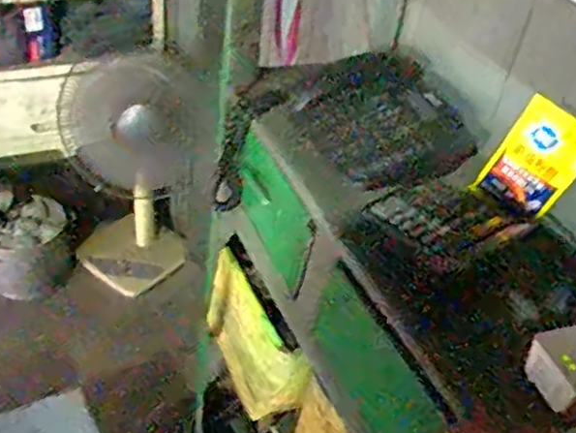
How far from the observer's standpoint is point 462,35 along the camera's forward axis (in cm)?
90.9

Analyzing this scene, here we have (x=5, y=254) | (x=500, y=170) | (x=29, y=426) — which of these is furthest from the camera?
(x=5, y=254)

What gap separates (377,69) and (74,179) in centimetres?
142.9

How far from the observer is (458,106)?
81.4 centimetres

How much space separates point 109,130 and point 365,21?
1191 millimetres

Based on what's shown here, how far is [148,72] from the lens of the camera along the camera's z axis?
1.770 metres

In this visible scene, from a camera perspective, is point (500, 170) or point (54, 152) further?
point (54, 152)

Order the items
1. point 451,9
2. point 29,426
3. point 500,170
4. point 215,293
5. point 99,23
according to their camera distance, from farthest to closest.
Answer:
point 99,23 > point 29,426 > point 215,293 > point 451,9 > point 500,170

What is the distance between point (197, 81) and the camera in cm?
181.8

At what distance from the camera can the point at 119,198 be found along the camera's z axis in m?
1.953

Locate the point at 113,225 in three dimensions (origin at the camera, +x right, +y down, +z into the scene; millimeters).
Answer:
(-552, 28, 2017)

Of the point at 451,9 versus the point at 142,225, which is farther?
the point at 142,225

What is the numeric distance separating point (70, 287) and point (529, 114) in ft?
5.470

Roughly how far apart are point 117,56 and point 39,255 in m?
0.691

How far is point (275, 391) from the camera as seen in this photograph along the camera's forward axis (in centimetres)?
92.2

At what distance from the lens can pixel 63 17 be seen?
1.735m

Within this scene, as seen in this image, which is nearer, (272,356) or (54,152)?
(272,356)

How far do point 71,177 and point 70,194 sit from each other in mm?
58

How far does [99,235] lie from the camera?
204.3 centimetres

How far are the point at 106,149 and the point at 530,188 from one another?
4.846 feet

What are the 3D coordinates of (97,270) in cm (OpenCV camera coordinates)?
(-59.6, 17.0, 198.7)

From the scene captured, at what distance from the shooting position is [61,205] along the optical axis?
6.611ft

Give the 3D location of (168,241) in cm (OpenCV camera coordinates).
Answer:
(-36.4, 7.7, 194.9)
